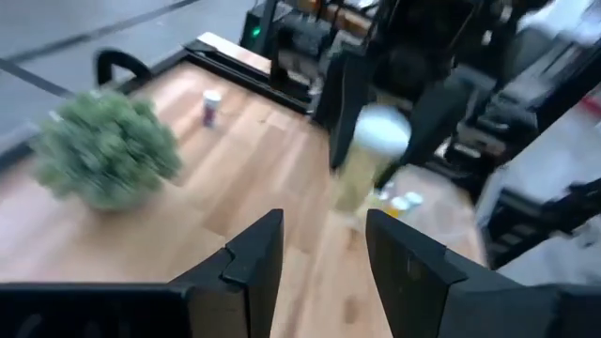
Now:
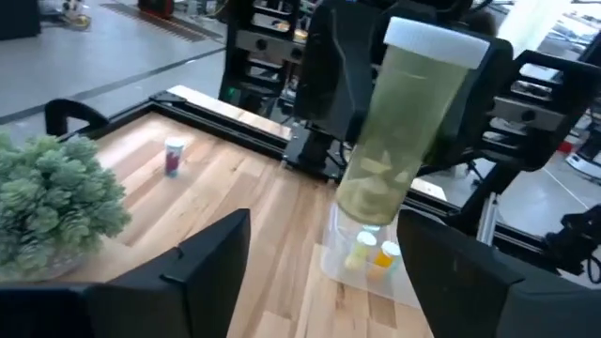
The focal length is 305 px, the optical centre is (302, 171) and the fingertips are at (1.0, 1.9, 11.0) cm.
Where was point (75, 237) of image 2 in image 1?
[147, 179]
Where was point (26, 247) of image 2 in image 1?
[117, 187]
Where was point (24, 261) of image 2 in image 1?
[118, 198]
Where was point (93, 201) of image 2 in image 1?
[158, 151]
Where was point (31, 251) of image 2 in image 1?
[121, 190]
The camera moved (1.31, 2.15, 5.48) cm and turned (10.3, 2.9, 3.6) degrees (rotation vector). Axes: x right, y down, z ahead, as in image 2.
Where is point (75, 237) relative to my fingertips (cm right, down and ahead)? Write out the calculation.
Same point in image 1: (147, 179)
Lens distortion: small
With the camera's turn undone = (147, 179) rotated by (-10.3, -2.9, -3.6) degrees = (126, 247)
Parallax in x = 126 - 75 = 51 px
Pixels from centre = 126 - 302 = -176 px
Depth = (focal length * move right - pixels from centre * move ahead) / parallax = (305 * 1.31 - (-176) * 5.48) / 51 = (399.55 - (-964.48)) / 51 = 1364.03 / 51 = 26.7 cm
Right of the camera ≈ -20.1 cm
Down from the camera ≈ 5.8 cm
Offset = (right, down, depth) - fingertips = (-20.1, 5.8, 26.7) - (1.0, 1.9, 11.0) = (-21.1, 3.9, 15.7) cm
Would the fingertips close on that exact spot? no
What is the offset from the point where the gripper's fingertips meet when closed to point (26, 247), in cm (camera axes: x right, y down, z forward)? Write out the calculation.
Same point in image 1: (117, 187)
Lens distortion: small
With the camera's turn undone = (117, 187) rotated by (-10.3, -2.9, -3.6) degrees = (92, 258)
Parallax in x = 92 - 26 = 66 px
Pixels from centre = 92 - 302 = -210 px
Depth = (focal length * move right - pixels from centre * move ahead) / parallax = (305 * 1.31 - (-210) * 5.48) / 66 = (399.55 - (-1150.8)) / 66 = 1550.35 / 66 = 23.5 cm
Right of the camera ≈ -21.5 cm
Down from the camera ≈ 5.9 cm
Offset = (right, down, depth) - fingertips = (-21.5, 5.9, 23.5) - (1.0, 1.9, 11.0) = (-22.5, 4.0, 12.5) cm
Would the fingertips close on that exact spot? no
